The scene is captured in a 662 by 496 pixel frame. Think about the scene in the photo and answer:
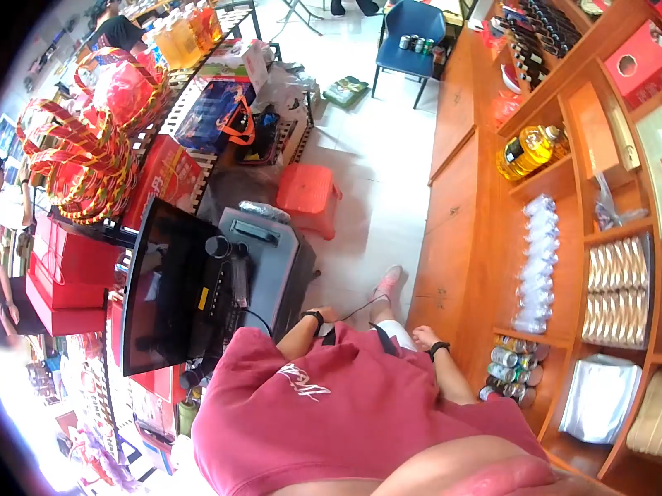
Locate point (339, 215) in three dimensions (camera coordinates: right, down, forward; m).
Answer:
(0.052, -0.210, 1.651)

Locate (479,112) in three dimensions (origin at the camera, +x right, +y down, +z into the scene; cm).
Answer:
(70.0, -67.1, 95.1)

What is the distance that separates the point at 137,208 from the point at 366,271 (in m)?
1.329

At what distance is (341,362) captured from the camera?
1.455 feet

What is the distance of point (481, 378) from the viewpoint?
2.511ft

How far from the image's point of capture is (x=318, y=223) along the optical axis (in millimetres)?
1396

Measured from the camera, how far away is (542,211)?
0.752 metres

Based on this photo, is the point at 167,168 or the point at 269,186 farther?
the point at 269,186

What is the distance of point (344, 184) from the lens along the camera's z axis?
1.707 meters

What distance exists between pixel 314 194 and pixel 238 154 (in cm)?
45.1

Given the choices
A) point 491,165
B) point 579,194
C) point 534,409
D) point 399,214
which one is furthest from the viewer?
point 399,214

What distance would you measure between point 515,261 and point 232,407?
106.0cm

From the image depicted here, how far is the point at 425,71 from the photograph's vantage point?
1.461 m

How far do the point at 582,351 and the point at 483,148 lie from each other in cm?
90.8

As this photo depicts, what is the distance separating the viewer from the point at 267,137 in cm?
111.2

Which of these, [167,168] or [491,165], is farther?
[491,165]

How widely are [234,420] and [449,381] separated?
0.502 meters

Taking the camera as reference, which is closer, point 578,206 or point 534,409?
point 578,206

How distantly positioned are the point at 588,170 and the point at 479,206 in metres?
0.481

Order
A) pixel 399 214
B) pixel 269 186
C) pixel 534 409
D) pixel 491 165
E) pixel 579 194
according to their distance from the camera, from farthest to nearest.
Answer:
1. pixel 399 214
2. pixel 269 186
3. pixel 491 165
4. pixel 534 409
5. pixel 579 194

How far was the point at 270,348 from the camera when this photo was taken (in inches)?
19.18

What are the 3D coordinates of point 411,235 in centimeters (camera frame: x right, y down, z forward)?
(53.2, -8.2, 162.0)

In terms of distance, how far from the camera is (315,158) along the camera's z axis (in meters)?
1.742
